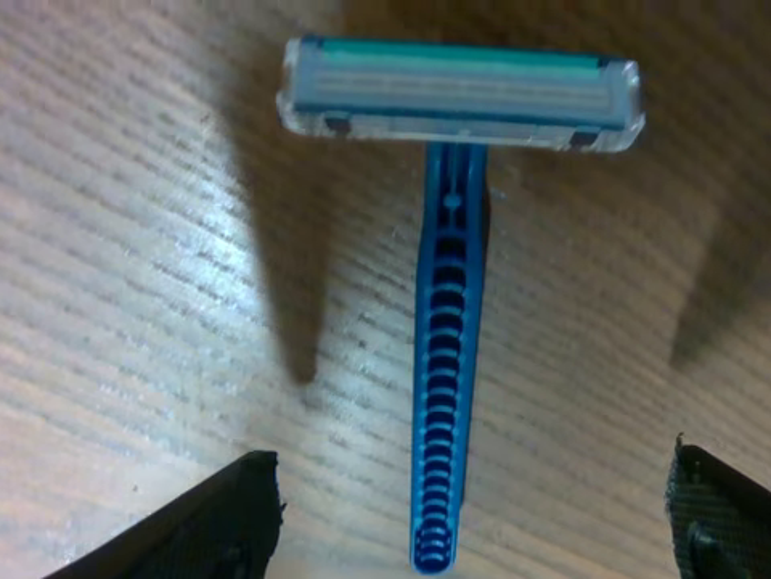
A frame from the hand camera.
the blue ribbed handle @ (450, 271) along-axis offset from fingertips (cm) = 1
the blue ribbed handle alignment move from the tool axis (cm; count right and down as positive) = (0, -4)
